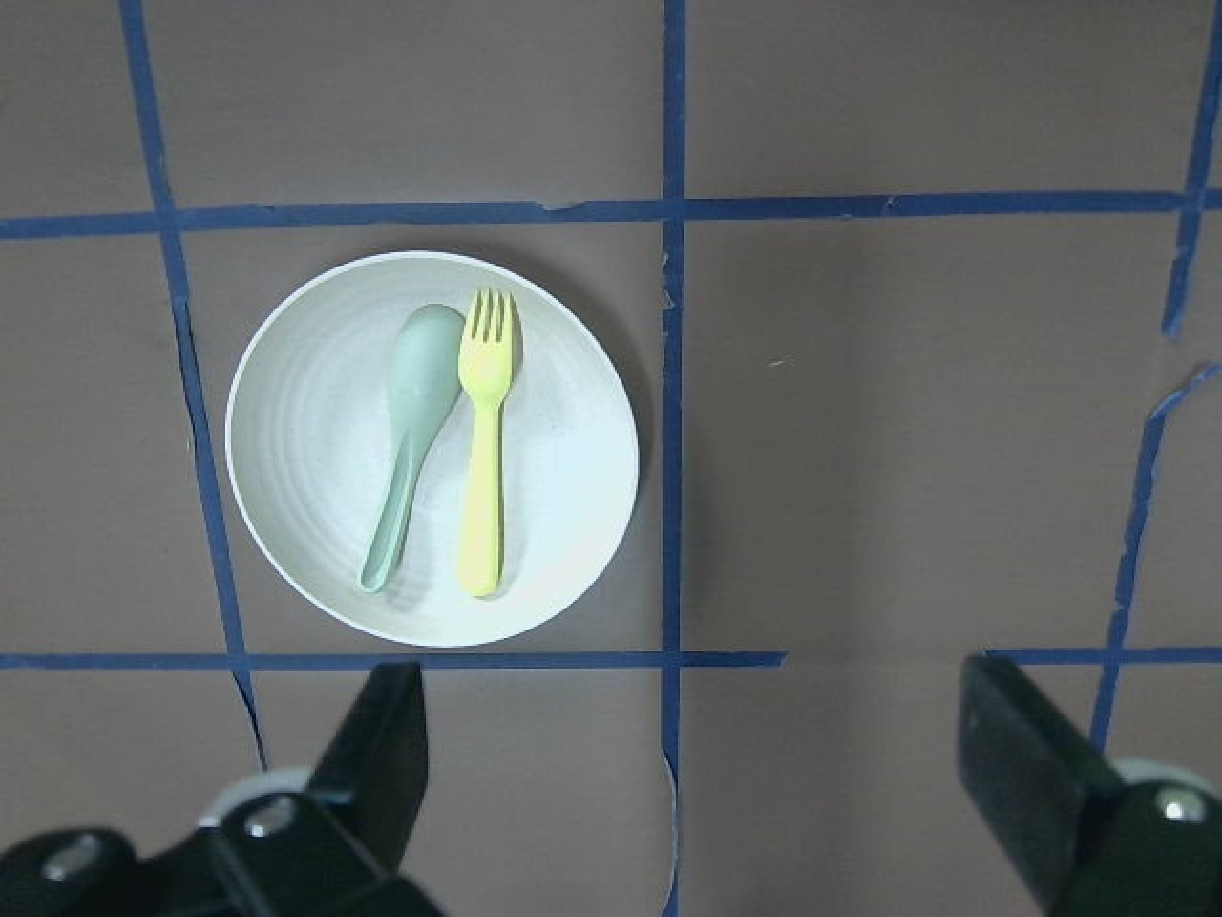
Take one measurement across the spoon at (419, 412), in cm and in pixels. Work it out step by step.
Physical size ≈ 13.7 cm
Edges: (398, 562), (436, 303)
Size in pixels = √((436 − 398)² + (562 − 303)²) = 262 px
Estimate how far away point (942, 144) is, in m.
0.41
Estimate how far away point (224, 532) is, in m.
0.47
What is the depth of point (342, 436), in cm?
45.4
